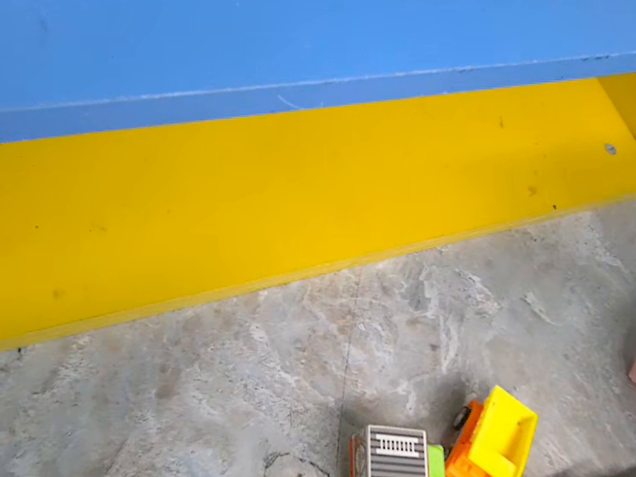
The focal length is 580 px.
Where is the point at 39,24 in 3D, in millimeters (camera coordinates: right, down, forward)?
(-79, -56, 175)

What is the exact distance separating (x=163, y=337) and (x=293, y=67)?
152 millimetres

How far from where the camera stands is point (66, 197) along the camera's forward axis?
29.6 centimetres

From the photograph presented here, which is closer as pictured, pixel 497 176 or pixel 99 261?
pixel 99 261

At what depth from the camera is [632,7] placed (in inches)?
10.42

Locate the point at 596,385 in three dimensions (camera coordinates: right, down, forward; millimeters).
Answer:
(168, 84, 335)

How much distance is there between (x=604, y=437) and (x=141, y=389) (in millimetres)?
256

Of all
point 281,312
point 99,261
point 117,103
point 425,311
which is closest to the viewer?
point 117,103

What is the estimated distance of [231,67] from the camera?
0.185 m

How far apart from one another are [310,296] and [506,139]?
0.596ft

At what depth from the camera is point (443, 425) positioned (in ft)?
0.982

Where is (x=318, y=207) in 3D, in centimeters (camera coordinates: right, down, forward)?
(0.1, -1.5, 33.2)

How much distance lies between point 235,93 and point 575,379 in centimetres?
26.2

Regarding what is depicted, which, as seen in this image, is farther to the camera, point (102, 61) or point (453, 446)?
point (453, 446)

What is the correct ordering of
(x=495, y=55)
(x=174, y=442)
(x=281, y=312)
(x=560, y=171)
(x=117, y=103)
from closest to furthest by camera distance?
1. (x=117, y=103)
2. (x=495, y=55)
3. (x=174, y=442)
4. (x=281, y=312)
5. (x=560, y=171)

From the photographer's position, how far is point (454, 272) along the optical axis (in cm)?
34.9

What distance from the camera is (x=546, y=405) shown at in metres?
0.320

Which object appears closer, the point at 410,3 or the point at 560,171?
the point at 410,3

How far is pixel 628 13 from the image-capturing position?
10.32 inches

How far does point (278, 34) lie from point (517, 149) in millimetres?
249

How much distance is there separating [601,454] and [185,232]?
0.257 metres

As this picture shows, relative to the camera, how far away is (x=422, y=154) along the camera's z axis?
371 millimetres

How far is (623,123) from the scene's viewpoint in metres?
0.438
